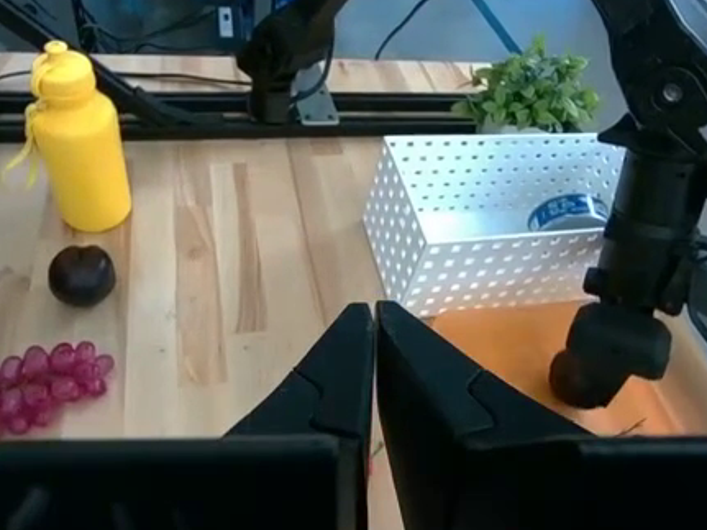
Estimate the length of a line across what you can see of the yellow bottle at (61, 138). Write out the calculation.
Actual size: about 8.2 cm
Edges: (26, 144), (118, 129)
Size in the image = sqrt((118 - 26)^2 + (144 - 129)^2) = 93 px
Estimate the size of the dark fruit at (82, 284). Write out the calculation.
Actual size: about 5.3 cm
Edges: (82, 246), (82, 306)
Size in the image = 306 - 246 = 60 px
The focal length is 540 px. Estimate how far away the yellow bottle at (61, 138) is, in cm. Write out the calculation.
Distance from the camera = focal length * actual size / size in the image = 540 * 8.2 / 93 = 47.6 cm
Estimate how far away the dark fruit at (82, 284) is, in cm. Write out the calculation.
Distance from the camera = focal length * actual size / size in the image = 540 * 5.3 / 60 = 47.7 cm
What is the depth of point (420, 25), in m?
2.699
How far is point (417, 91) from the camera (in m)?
0.805
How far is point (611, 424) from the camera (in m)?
0.498
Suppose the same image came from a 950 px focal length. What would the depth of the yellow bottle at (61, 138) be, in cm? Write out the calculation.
Distance from the camera = focal length * actual size / size in the image = 950 * 8.2 / 93 = 83.8 cm
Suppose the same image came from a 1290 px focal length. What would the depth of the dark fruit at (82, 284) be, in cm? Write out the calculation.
Distance from the camera = focal length * actual size / size in the image = 1290 * 5.3 / 60 = 114.0 cm
